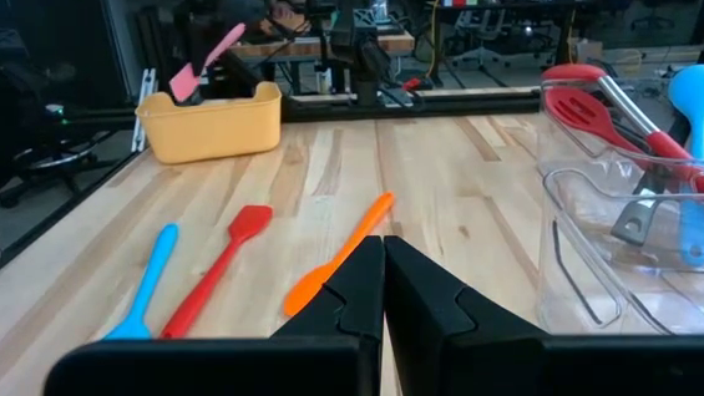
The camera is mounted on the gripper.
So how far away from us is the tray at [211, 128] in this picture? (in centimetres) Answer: About 57.5 cm
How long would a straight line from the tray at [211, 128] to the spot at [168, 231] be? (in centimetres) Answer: About 20.7 cm
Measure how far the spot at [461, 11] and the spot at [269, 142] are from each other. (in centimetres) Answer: About 362.3 cm
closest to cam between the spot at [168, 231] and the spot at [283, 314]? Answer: The spot at [283, 314]
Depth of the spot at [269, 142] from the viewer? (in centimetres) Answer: About 61.0 cm
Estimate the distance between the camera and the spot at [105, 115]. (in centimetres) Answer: About 82.1 cm
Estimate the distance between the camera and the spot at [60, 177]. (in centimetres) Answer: About 242.6 cm
